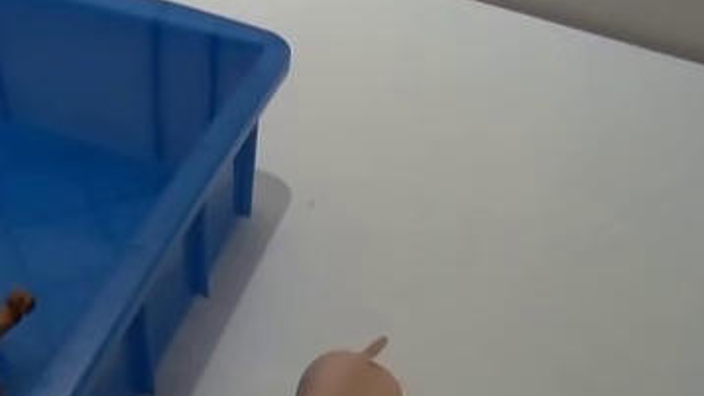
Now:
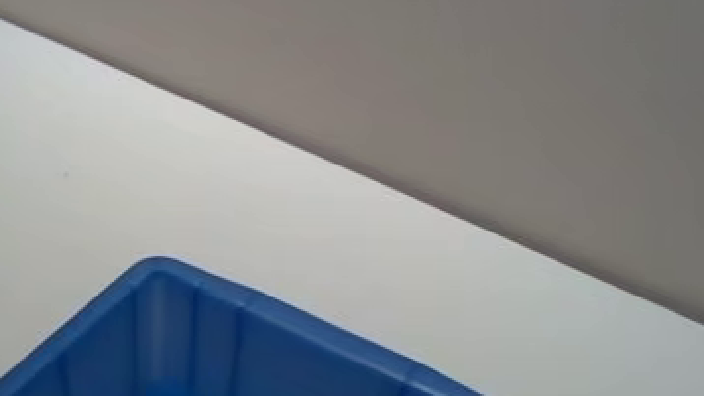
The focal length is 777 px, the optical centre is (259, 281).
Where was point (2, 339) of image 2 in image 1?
out of view
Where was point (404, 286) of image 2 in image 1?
[198, 1]
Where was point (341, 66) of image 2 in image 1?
out of view
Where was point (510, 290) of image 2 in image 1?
out of view
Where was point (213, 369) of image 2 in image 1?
out of view
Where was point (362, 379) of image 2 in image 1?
[115, 28]
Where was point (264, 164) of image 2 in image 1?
out of view
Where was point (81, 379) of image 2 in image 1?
out of view
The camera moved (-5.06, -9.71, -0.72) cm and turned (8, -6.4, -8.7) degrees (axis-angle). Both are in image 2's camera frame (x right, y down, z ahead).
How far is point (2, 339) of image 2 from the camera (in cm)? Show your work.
Match in image 1: out of view, so can't triangulate
Estimated depth ~ 39.4 cm
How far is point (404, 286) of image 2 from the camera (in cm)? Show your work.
Match in image 1: (198, 1)
Lens distortion: small
With the camera's turn undone = (198, 1) rotated by (-8, 6.4, 8.7) degrees = (319, 119)
Disparity in y = 119 - 286 = -167 px
Pixels from centre = 119 - 281 = -162 px
Depth = (focal length * move down - pixels from centre * move ahead) / disparity = (777 * (-9.71) - (-162) * (-0.72)) / (-167) = (-7544.67 - 116.64) / (-167) = -7661.31 / (-167) = 45.9 cm
